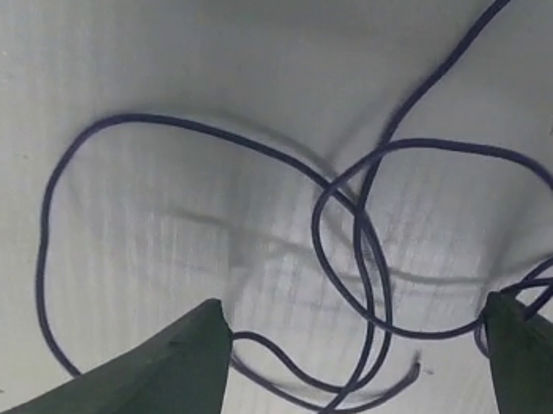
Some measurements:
[INFO] pixel 295,276 or pixel 174,59 in front: pixel 174,59
[INFO] viewer distance to pixel 459,362: 6.6 inches
[INFO] pixel 527,373 observed depth: 4.2 inches
[INFO] estimated 3D distance, pixel 459,362 to pixel 295,276: 2.2 inches
[INFO] pixel 87,268 to pixel 22,24 straight line: 2.5 inches
[INFO] spatial distance pixel 300,328 to pixel 174,59: 3.1 inches
